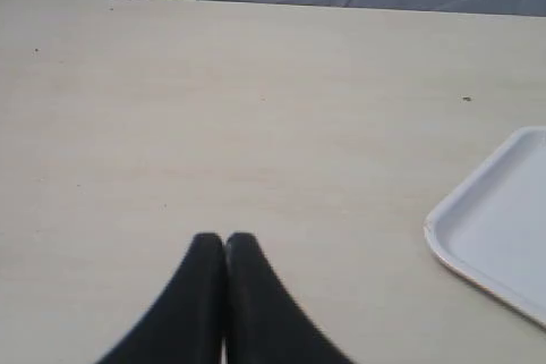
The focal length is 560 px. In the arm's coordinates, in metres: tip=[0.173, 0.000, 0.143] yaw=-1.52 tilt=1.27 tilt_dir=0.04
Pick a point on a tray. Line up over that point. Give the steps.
Tray: pixel (515, 217)
Spot straight below the gripper: below the image
Gap right in the image ≈ 0.198 m
Gap up in the image ≈ 0.180 m
Image right, in the arm's axes = (cos(yaw), sin(yaw)) = (cos(-1.52), sin(-1.52)) = (0.051, -0.999)
Image up, in the arm's axes = (-sin(yaw), cos(yaw)) = (0.999, 0.051)
Move = gap right × image right + gap up × image up = 0.198 × (0.051, -0.999) + 0.180 × (0.999, 0.051) = (0.190, -0.189) m
Goal = tip + move = (0.173, 0.000) + (0.190, -0.189) = (0.363, -0.189) m
Distance to move = √(0.190² + (-0.189)²) = 0.268 m
Lined up to begin with (within 0.02 m)? 0.268 ≥ 0.02, so no
